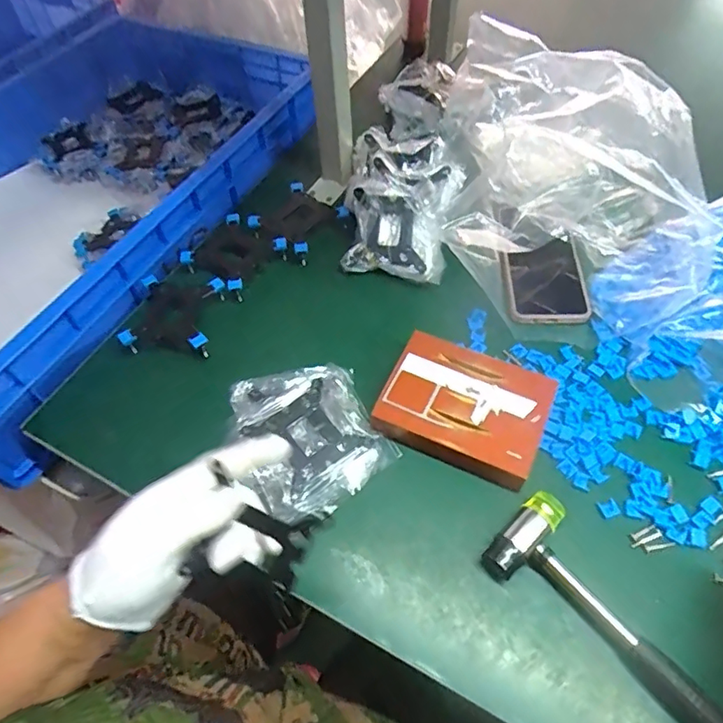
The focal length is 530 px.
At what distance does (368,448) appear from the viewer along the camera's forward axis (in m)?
0.466

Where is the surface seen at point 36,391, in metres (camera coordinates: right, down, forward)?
(-0.311, 0.029, 0.508)

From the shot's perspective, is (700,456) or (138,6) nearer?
(700,456)

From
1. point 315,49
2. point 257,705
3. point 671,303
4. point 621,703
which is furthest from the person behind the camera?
point 315,49

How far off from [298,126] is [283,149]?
0.047 meters

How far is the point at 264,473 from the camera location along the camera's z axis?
451 millimetres

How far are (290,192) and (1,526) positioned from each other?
656mm

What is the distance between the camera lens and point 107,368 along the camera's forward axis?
528 millimetres

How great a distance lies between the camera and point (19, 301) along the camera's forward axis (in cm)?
106.3

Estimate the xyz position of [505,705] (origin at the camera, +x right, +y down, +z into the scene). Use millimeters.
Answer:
(98, 232, 360)

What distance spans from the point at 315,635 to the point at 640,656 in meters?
0.357

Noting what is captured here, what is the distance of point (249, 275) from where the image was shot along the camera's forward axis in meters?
0.582

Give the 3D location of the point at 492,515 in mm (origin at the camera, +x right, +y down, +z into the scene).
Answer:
(108, 127, 437)

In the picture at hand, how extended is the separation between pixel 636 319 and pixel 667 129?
0.187 m

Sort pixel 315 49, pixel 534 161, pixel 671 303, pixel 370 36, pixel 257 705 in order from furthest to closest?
pixel 370 36 → pixel 534 161 → pixel 315 49 → pixel 671 303 → pixel 257 705

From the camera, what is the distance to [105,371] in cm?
52.8

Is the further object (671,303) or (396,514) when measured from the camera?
(671,303)

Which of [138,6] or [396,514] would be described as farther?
[138,6]

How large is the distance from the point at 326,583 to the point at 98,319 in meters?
0.358

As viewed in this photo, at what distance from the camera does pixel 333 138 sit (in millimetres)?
634

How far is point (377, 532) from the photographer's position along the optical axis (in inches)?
17.00

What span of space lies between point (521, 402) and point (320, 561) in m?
0.214

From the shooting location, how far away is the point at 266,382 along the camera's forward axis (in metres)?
0.512
